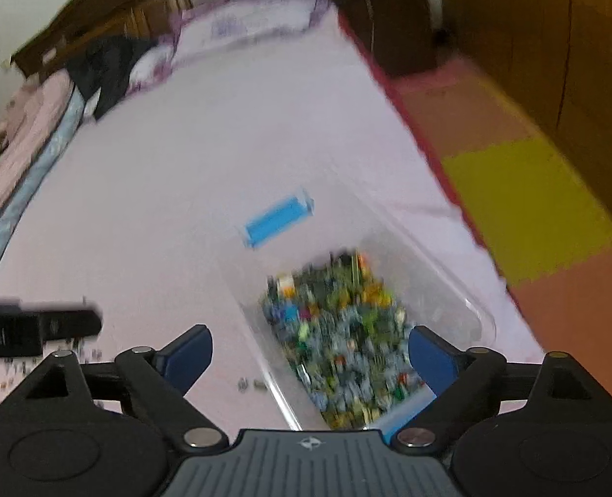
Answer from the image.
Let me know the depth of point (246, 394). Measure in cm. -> 44.0
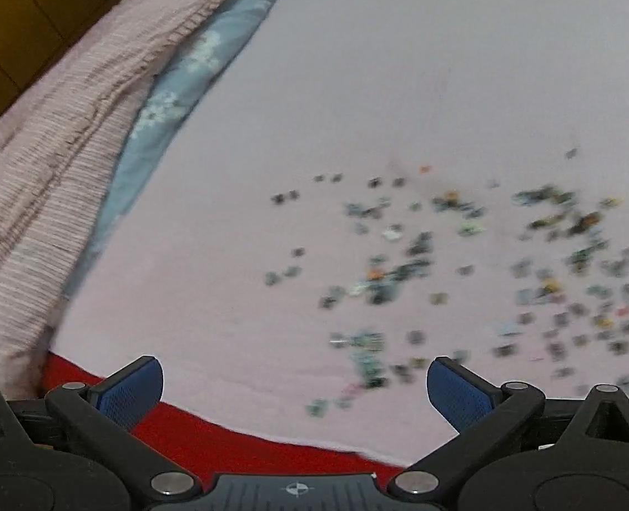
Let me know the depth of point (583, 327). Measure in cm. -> 34.5
